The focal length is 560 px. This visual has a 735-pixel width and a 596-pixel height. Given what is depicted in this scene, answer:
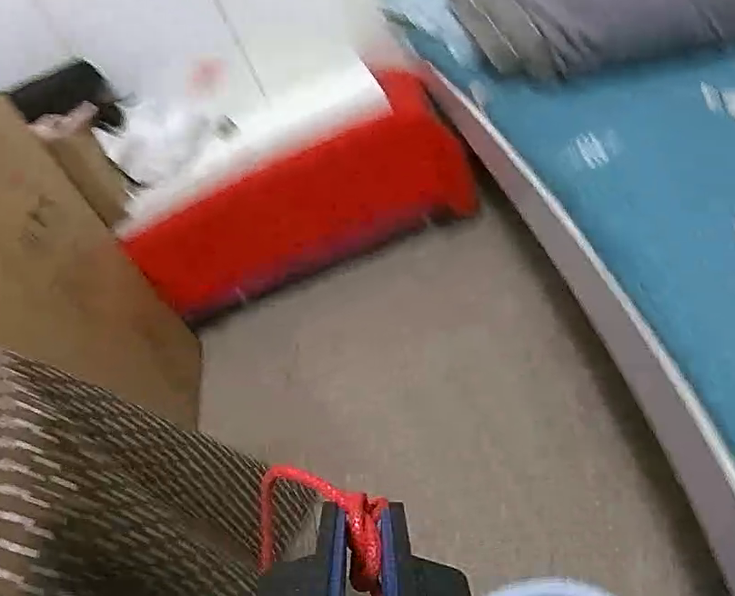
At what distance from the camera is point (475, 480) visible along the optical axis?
88.0 centimetres

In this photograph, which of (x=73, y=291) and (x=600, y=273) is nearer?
(x=600, y=273)

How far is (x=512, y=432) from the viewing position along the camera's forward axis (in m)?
0.920

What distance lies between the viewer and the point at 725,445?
376mm

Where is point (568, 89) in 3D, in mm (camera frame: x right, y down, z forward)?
(319, -344, 820)

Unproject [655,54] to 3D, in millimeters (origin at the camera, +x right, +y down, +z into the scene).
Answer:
(467, -418, 777)

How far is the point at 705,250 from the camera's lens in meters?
0.503

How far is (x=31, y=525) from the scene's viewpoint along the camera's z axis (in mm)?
178

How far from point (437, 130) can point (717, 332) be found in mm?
866

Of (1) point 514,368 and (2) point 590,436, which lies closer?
(2) point 590,436

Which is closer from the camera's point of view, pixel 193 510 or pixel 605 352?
pixel 193 510

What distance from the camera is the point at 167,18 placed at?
4.087 ft

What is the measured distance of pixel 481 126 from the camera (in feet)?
2.973

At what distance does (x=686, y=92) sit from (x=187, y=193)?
1019mm

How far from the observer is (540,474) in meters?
0.844

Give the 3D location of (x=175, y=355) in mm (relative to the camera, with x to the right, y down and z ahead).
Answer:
(-446, 125, 1244)

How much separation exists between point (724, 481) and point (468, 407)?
0.630 m

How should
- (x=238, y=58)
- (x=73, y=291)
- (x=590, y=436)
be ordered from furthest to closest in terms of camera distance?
(x=238, y=58) > (x=73, y=291) > (x=590, y=436)

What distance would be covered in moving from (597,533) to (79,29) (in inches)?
62.48

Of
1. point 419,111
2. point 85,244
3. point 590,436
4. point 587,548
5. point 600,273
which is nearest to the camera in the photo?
point 600,273

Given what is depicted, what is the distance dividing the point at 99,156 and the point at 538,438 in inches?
44.00

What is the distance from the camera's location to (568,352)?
992 mm

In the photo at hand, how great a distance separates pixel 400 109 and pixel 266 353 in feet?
2.071
